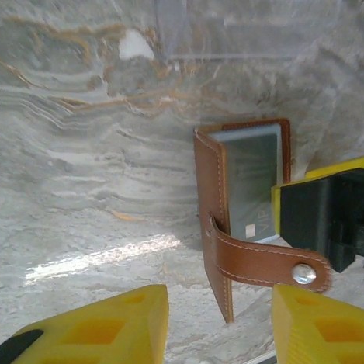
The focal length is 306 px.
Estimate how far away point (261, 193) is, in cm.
24.2
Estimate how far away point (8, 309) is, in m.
0.20
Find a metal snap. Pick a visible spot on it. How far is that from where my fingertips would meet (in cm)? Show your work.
Where the fingertips would meet: pixel (219, 301), depth ≈ 9.3 cm
Metal snap: pixel (303, 273), depth ≈ 14.6 cm
Forward = object depth - fingertip depth = 14.6 - 9.3 = 5.3 cm
Right of the fingertips ≈ 4.1 cm
Down from the fingertips ≈ 0.7 cm
Total distance = sqrt(forward^2 + right^2 + down^2) = sqrt(5.3^2 + 4.1^2 + 0.7^2) = 6.7 cm
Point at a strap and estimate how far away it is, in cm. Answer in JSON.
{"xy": [262, 265], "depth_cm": 15.8}
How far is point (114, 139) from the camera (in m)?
0.20
